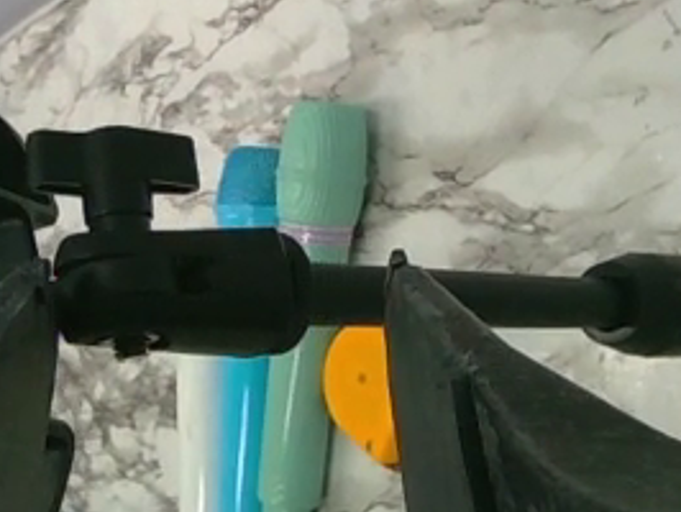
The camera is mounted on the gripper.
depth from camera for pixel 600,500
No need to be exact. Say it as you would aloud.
Six centimetres.
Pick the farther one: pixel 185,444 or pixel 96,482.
Pixel 96,482.
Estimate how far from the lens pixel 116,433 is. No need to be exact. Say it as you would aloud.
Sixty-eight centimetres.
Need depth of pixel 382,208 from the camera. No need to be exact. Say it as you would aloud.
Fifty centimetres.
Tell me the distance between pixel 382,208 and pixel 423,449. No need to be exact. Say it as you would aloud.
Forty centimetres.
